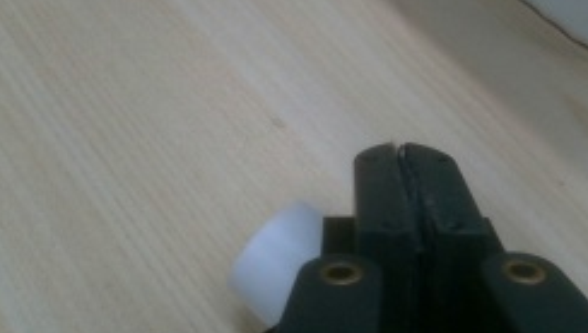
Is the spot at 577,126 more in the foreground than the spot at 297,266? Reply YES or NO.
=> NO
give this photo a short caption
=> closed gripper over a wood-grain surface
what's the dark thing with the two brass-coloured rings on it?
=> it's the robot's gripper.
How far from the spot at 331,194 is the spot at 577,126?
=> 74 mm
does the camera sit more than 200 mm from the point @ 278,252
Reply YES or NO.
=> NO
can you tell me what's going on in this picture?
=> a dark gripper with its jaws closed is over a light wood-grain surface, with a white rounded object partly hidden behind it.
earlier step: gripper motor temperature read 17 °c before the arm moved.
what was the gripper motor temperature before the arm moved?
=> 17 °c
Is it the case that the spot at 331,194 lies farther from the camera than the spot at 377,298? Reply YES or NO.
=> YES
